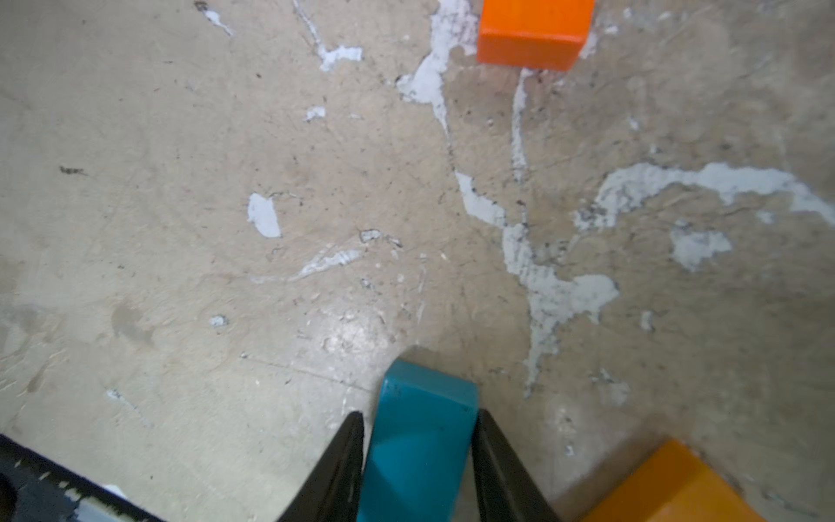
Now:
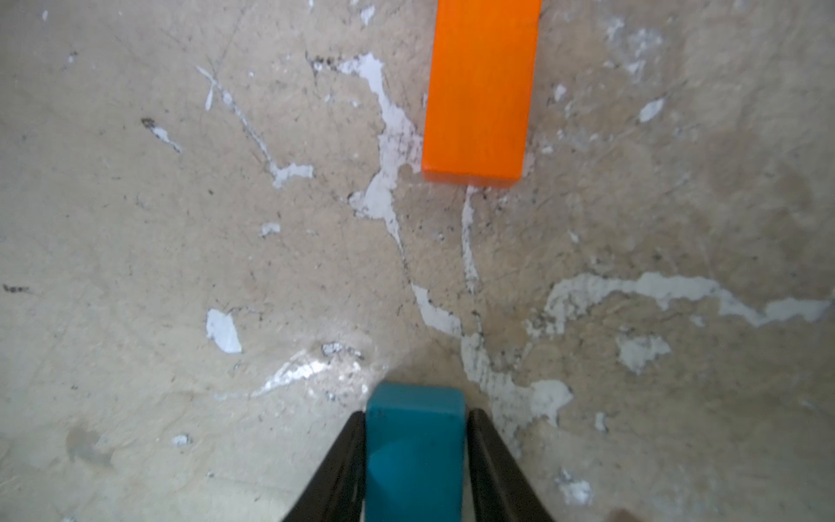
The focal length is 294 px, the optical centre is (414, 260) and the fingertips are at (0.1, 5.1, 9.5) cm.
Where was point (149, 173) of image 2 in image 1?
[200, 57]
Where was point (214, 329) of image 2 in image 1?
[255, 213]
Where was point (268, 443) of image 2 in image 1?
[302, 328]
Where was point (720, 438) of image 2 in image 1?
[779, 343]
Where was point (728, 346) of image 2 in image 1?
[798, 245]
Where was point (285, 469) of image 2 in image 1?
[317, 353]
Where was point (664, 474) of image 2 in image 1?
[712, 378]
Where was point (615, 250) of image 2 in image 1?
[678, 138]
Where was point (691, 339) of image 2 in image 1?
[756, 237]
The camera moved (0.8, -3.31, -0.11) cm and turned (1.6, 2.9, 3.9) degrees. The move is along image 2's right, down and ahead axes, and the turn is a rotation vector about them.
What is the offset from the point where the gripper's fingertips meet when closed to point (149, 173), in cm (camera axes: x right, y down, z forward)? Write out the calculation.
Same point in image 1: (200, 57)
Lens distortion: small
Corrected for the turn = (200, 57) rotated by (-1.6, -2.9, -3.9) degrees = (167, 77)
Disparity in y = 77 - 173 = -96 px
Pixels from centre = 77 - 260 = -183 px
Depth = (focal length * move down - pixels from centre * move ahead) / disparity = (294 * (-3.31) - (-183) * (-0.11)) / (-96) = (-973.14 - 20.13) / (-96) = -993.27 / (-96) = 10.3 cm
Right of the camera = (x - centre x) * depth / focal length = (149 - 414) * 10.3 / 294 = -9.3 cm
Down from the camera = (y - centre y) * depth / focal length = (173 - 260) * 10.3 / 294 = -3.0 cm
From the fingertips = (right, down, depth) - fingertips = (-9.3, -3.0, 10.3) - (0.1, 5.1, 9.5) = (-9.4, -8.1, 0.8) cm
Between the fingers? no
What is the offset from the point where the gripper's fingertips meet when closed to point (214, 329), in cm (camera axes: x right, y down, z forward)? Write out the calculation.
Same point in image 1: (255, 213)
Lens distortion: small
Corrected for the turn = (255, 213) rotated by (-1.6, -2.9, -3.9) degrees = (233, 232)
Disparity in y = 232 - 329 = -97 px
Pixels from centre = 232 - 260 = -28 px
Depth = (focal length * move down - pixels from centre * move ahead) / disparity = (294 * (-3.31) - (-28) * (-0.11)) / (-97) = (-973.14 - 3.08) / (-97) = -976.22 / (-97) = 10.1 cm
Right of the camera ≈ -6.9 cm
Down from the camera ≈ 2.2 cm
From the fingertips = (right, down, depth) - fingertips = (-6.9, 2.2, 10.1) - (0.1, 5.1, 9.5) = (-7.0, -2.9, 0.6) cm
Between the fingers? no
